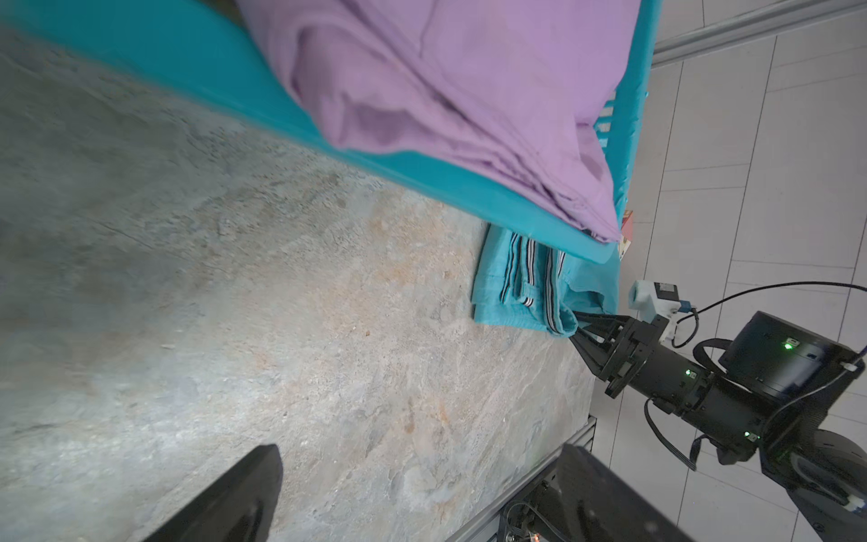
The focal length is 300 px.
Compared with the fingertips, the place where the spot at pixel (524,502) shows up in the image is lower.
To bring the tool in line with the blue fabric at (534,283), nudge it right.
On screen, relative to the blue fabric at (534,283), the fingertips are lower.
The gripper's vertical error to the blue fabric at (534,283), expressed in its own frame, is 0.077 m down.
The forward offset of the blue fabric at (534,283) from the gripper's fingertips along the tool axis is 0.242 m.
